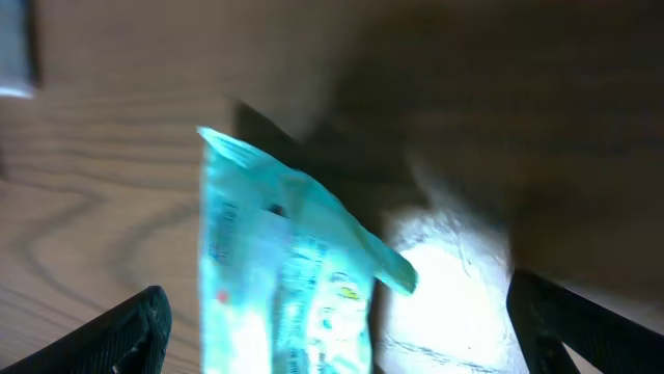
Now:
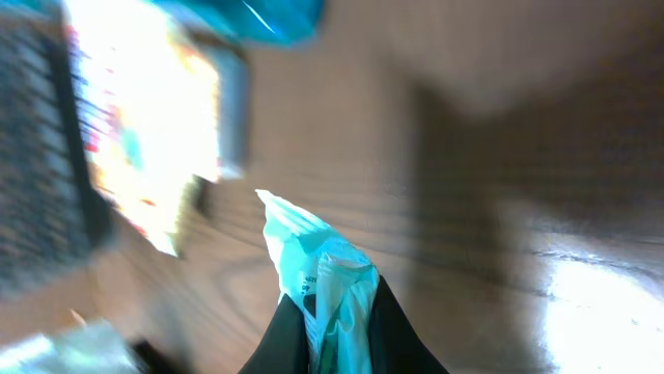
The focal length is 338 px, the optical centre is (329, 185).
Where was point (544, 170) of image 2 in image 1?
[374, 44]
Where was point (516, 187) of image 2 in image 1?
[350, 66]
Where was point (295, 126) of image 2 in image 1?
[99, 19]
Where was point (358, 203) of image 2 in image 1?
[188, 111]
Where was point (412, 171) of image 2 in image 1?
[245, 63]
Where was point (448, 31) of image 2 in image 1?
out of view
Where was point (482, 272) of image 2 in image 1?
[323, 168]
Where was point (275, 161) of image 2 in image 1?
[79, 72]
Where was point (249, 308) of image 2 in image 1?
[70, 274]
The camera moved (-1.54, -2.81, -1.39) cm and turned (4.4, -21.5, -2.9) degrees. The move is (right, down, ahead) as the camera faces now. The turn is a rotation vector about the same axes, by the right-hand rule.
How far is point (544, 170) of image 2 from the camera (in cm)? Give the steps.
In image 1: (374, 44)
Lens distortion: small
Corrected for the turn = (374, 44) rotated by (-4.4, 21.5, 2.9) degrees = (521, 63)
Shift in y = 63 - 170 = -107 px
Pixels from centre = 63 - 185 = -122 px
Depth = (focal length * move down - pixels from centre * move ahead) / shift = (338 * (-2.81) - (-122) * (-1.39)) / (-107) = (-949.78 - 169.58) / (-107) = -1119.36 / (-107) = 10.5 cm
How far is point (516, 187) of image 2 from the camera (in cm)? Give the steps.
In image 1: (350, 66)
Lens distortion: small
Corrected for the turn = (350, 66) rotated by (-4.4, 21.5, 2.9) degrees = (491, 89)
Shift in y = 89 - 187 = -98 px
Pixels from centre = 89 - 185 = -96 px
Depth = (focal length * move down - pixels from centre * move ahead) / shift = (338 * (-2.81) - (-96) * (-1.39)) / (-98) = (-949.78 - 133.44) / (-98) = -1083.22 / (-98) = 11.1 cm
